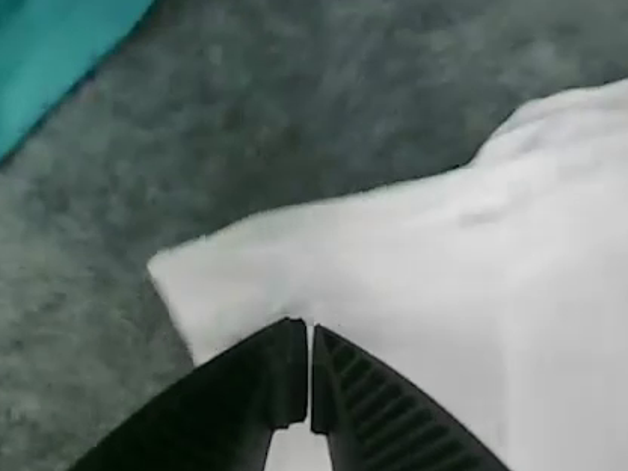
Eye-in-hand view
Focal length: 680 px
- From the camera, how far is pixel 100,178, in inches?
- That's 5.7 inches.
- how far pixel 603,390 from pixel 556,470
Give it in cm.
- roughly 2.3 centimeters
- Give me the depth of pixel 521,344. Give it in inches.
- It's about 5.7 inches away.
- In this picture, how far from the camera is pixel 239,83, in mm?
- Around 136 millimeters.
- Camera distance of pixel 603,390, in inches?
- It's roughly 5.8 inches from the lens.
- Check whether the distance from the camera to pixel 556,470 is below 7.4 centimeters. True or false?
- False
